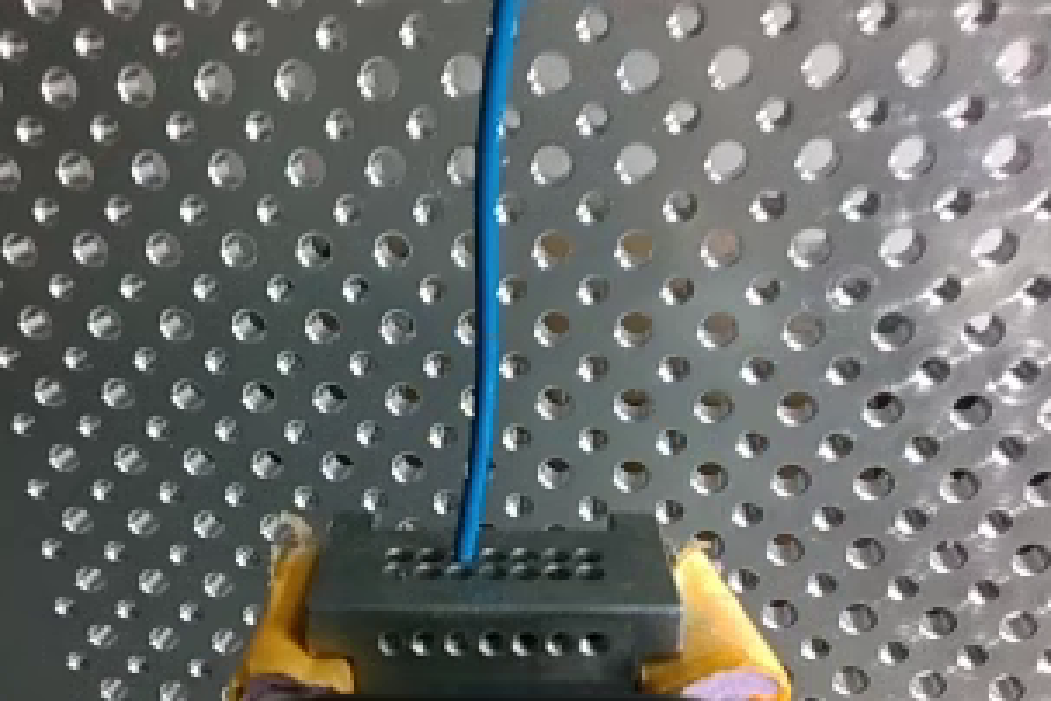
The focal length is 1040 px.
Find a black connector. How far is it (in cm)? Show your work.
Position in the image: (490, 595)
Edge pixels: (310, 605), (678, 605)
Apparent span = 678 - 310 = 368 px
Physical span ~ 4.0 cm
Distance from the camera = focal length * physical span / apparent span = 1040 * 4.0 / 368 = 11.3 cm
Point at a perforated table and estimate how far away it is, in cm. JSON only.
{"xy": [952, 348], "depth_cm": 24.8}
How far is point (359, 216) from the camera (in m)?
0.258
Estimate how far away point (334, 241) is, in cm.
26.0
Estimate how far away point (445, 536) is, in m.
0.127
